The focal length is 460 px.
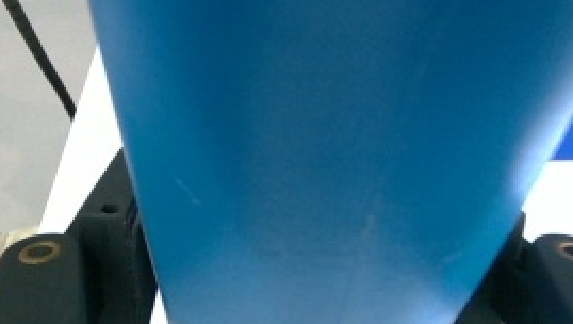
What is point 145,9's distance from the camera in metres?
0.040

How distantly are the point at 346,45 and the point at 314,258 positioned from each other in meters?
0.031

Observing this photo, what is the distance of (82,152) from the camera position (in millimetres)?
288

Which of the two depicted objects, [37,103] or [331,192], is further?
[37,103]

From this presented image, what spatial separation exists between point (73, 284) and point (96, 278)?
0.048ft

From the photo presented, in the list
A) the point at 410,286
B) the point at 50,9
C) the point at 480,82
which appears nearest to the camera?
the point at 480,82

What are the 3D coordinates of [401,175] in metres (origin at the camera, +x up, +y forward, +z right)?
(-0.001, 0.053, 0.013)

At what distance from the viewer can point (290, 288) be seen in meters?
0.067

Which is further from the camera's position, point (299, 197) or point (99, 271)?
point (99, 271)

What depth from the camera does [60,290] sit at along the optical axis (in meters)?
0.061

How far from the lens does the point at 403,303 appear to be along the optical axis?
7.2 centimetres

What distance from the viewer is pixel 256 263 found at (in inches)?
2.47

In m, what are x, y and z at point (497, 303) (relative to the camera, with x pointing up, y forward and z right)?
(-0.024, 0.082, 0.035)

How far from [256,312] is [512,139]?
4.2 cm

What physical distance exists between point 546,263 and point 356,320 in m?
0.029

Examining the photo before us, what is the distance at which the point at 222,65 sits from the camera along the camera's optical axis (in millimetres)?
43

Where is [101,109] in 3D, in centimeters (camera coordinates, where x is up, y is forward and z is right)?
(3.7, 31.2, -13.1)

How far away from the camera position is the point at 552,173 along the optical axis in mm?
307

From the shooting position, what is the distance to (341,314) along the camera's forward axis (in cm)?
7.2

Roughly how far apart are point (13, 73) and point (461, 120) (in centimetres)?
138.0

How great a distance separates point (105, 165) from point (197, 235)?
0.247 meters

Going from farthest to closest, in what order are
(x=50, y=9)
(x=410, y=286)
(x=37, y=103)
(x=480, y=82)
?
1. (x=50, y=9)
2. (x=37, y=103)
3. (x=410, y=286)
4. (x=480, y=82)

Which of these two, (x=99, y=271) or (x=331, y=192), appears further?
(x=99, y=271)
